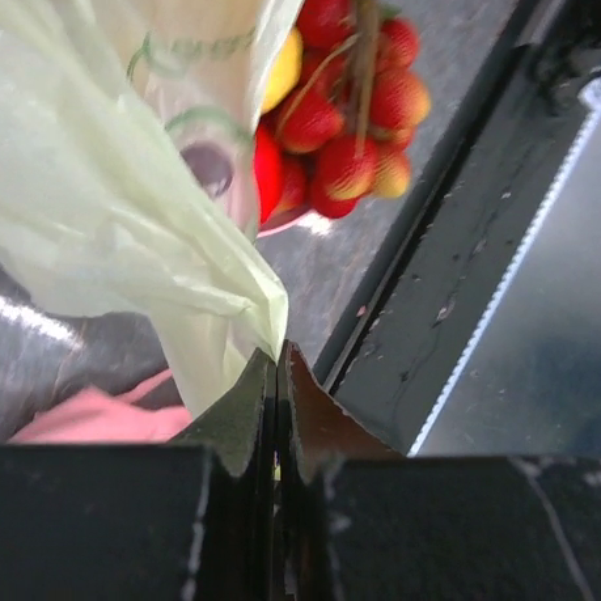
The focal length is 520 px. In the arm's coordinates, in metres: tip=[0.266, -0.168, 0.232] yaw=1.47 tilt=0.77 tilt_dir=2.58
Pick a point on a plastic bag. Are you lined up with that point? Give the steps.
Plastic bag: at (38, 97)
Going straight down, the gripper lands at: (149, 251)
Error right in the image ≈ -0.059 m
Error up in the image ≈ 0.073 m
Image right, in the arm's axes = (cos(yaw), sin(yaw)) = (cos(1.47), sin(1.47)) = (0.101, 0.995)
Image up, in the arm's axes = (-sin(yaw), cos(yaw)) = (-0.995, 0.101)
Move = error right · image right + error up · image up = -0.059 · (0.101, 0.995) + 0.073 · (-0.995, 0.101) = (-0.079, -0.051) m
Target = tip + move = (0.266, -0.168) + (-0.079, -0.051) = (0.187, -0.219) m
Distance to move = √((-0.079)² + (-0.051)²) = 0.094 m
Lined up (within 0.02 m)? 0.094 ≥ 0.02, so no
